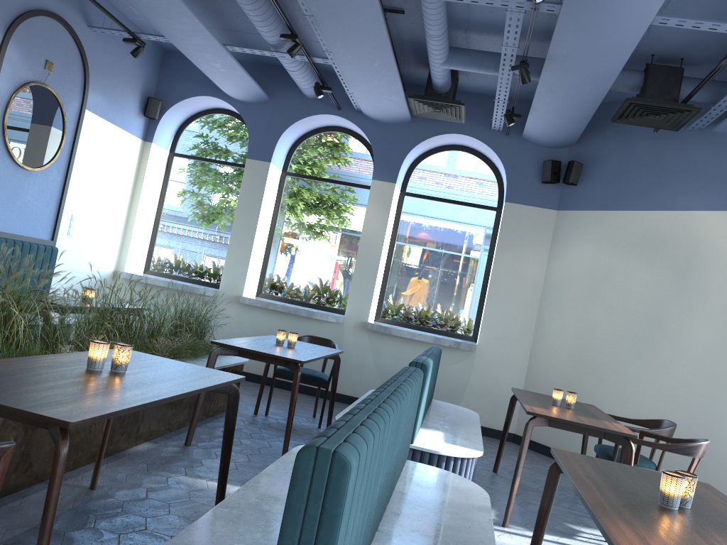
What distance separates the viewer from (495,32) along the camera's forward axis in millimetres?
5803

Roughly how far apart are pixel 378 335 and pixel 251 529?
5387mm

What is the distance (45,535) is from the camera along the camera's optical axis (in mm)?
1786

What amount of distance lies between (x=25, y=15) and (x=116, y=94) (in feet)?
5.38

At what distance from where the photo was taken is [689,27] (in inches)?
167

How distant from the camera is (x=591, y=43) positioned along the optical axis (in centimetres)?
452

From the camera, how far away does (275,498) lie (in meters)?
2.41

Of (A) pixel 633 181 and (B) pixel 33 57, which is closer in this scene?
(B) pixel 33 57

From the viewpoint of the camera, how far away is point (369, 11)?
4.81m

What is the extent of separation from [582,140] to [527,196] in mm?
854

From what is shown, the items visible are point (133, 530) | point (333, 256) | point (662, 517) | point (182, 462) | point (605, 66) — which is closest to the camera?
point (662, 517)

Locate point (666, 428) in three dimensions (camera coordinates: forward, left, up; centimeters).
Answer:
(475, -228, -118)

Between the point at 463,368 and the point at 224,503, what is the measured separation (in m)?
5.26

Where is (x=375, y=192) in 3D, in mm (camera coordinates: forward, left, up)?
(7555, -141, 958)

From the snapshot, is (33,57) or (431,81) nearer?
(33,57)

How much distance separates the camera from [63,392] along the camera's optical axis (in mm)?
2137

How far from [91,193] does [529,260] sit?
16.7 feet

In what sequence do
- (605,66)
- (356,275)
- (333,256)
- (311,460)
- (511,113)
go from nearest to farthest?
(311,460) → (605,66) → (511,113) → (356,275) → (333,256)

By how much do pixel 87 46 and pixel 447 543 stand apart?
642 cm

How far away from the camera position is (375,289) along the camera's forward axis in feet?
24.7

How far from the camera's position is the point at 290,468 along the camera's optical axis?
2.83 m

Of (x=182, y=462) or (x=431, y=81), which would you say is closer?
(x=182, y=462)

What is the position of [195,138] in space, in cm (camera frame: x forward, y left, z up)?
(852, 227, 182)
